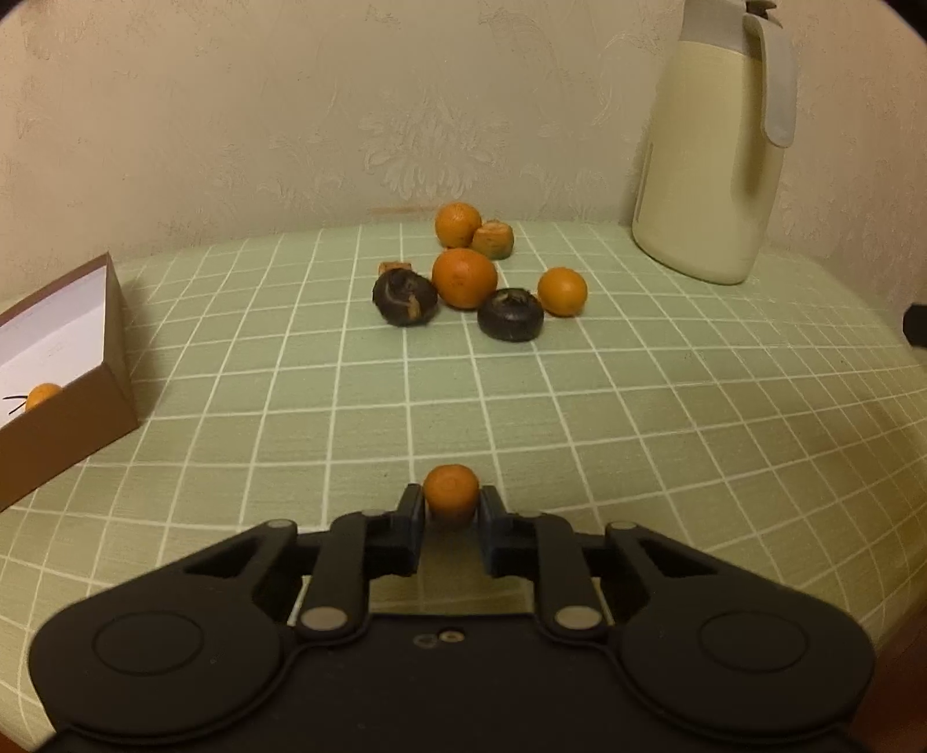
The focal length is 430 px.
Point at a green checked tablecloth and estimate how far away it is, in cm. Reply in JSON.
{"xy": [637, 417], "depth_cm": 21.0}
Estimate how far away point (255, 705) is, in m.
0.040
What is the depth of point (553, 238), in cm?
37.3
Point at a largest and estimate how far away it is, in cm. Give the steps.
Location: (464, 278)
Edge pixels: (441, 298), (484, 256)
Size in the image = sqrt((484 - 441)^2 + (298 - 256)^2) = 60 px
Real size ≈ 3.8 cm
Depth = focal length * real size / size in the image = 430 * 3.8 / 60 = 27.2 cm
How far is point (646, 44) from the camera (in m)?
0.292
